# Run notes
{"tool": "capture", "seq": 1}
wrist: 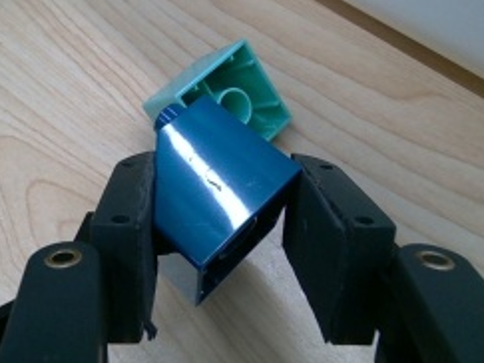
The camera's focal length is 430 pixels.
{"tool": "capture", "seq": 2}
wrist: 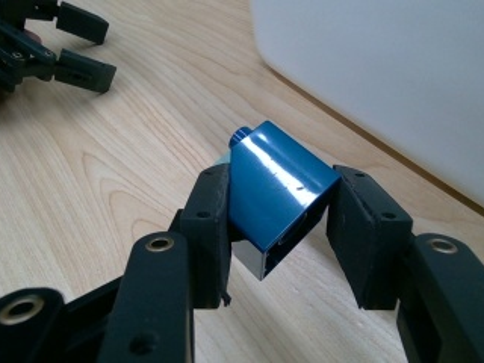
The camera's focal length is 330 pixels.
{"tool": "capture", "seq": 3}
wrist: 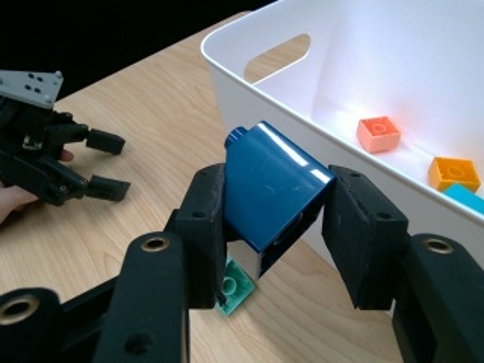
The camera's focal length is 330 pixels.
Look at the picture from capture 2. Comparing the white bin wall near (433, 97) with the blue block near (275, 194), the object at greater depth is the white bin wall.
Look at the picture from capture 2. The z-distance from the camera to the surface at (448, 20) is 11.6 cm.
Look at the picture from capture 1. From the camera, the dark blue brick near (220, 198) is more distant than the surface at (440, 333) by 2.9 cm.
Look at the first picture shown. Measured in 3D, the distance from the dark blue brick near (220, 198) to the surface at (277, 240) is 5.0 cm.
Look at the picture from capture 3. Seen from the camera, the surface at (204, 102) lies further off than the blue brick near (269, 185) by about 36.1 cm.
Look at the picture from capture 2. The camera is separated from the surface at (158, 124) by 24.2 cm.
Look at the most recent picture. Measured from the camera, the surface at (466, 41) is 24.9 cm away.
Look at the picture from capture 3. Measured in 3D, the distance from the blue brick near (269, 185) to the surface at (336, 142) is 7.3 cm.
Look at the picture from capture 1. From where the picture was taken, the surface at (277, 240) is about 13.2 cm away.
